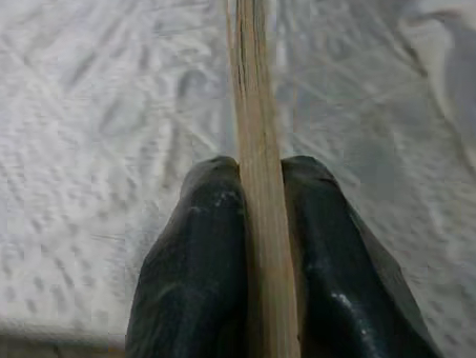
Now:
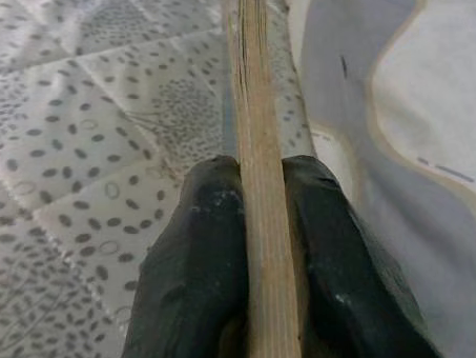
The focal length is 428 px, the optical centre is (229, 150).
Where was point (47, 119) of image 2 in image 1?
hidden
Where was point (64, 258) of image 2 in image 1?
hidden
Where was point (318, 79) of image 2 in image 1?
[464, 118]
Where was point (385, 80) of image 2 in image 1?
out of view
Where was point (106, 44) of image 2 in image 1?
[310, 120]
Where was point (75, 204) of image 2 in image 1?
hidden
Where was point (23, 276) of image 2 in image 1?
hidden
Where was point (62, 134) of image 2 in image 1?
hidden
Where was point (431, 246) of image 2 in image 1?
out of view
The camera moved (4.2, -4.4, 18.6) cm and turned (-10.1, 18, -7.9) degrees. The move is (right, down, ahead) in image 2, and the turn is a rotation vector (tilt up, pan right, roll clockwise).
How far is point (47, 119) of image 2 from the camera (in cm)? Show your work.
Same point in image 1: hidden, so can't triangulate
Depth: about 27.5 cm
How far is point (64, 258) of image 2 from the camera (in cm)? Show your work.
Same point in image 1: hidden, so can't triangulate
Depth: about 22.3 cm
